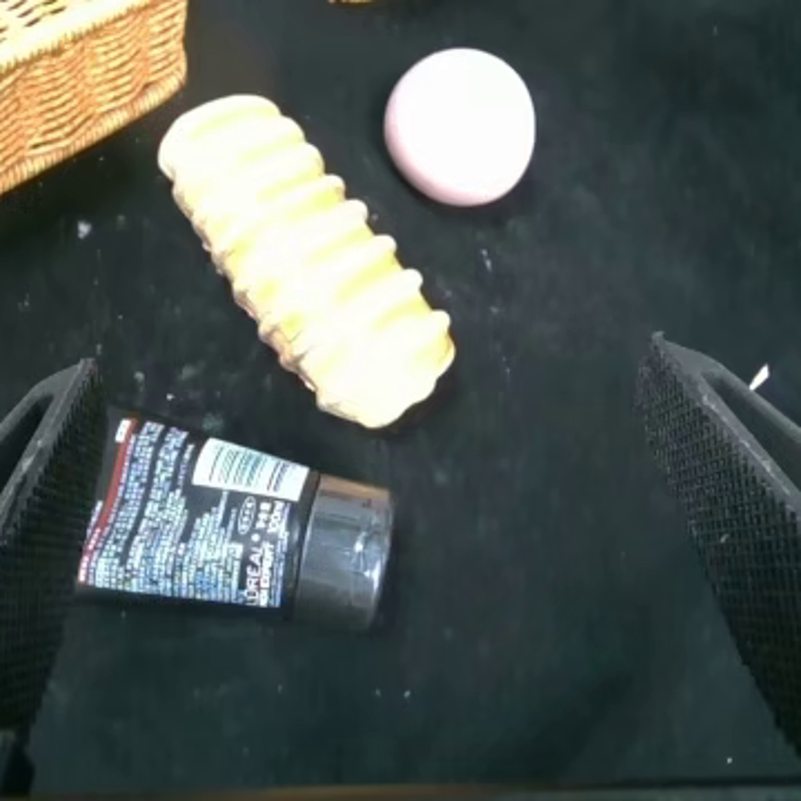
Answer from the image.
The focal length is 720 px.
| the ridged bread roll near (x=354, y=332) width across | 6.1 cm |
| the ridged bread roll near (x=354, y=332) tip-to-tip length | 14.4 cm |
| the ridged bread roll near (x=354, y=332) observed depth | 26.3 cm |
